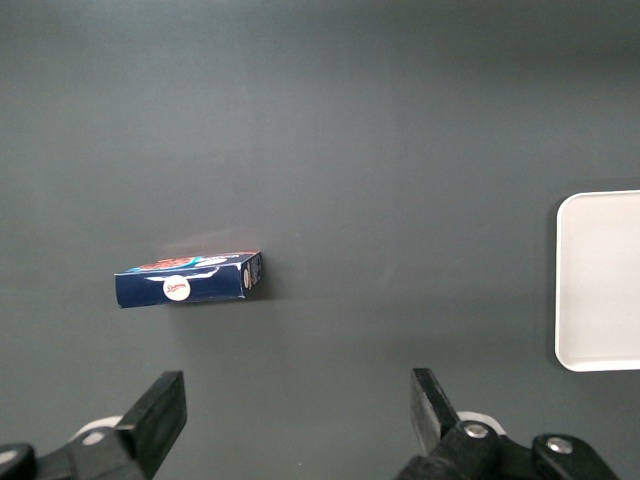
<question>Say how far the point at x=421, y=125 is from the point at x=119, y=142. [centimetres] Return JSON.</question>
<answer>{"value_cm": 43.2}</answer>
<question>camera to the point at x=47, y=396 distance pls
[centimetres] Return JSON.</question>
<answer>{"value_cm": 60.0}</answer>
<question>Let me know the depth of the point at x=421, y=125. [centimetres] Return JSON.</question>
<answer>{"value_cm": 54.6}</answer>
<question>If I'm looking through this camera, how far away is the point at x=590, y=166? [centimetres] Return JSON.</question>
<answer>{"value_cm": 54.9}</answer>
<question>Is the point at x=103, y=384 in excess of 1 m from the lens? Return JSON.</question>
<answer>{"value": false}</answer>
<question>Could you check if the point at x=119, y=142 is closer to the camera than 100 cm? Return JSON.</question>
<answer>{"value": true}</answer>
